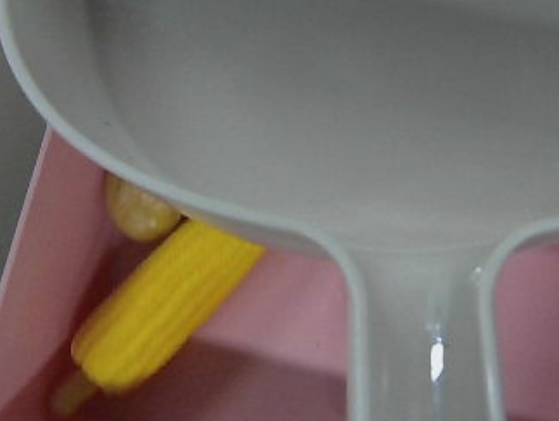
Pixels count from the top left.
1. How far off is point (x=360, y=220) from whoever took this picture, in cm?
Point (x=360, y=220) sits about 22.2 cm away.
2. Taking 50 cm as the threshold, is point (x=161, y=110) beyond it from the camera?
no
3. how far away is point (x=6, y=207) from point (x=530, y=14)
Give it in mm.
My estimate is 396 mm.
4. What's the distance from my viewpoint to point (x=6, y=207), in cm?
It's 53.9 cm away.
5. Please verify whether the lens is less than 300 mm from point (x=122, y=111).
yes
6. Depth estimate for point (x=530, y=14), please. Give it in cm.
About 23.8 cm from the camera.
